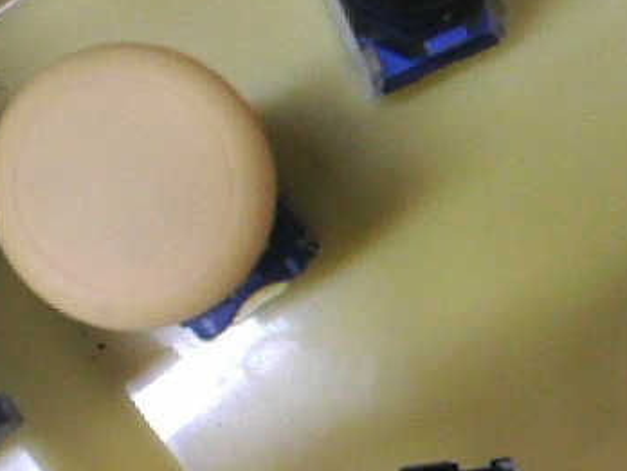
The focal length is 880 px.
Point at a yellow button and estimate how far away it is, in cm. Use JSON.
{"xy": [130, 179], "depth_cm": 12.2}
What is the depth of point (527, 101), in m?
0.20
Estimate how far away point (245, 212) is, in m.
0.12
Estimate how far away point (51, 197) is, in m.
0.12
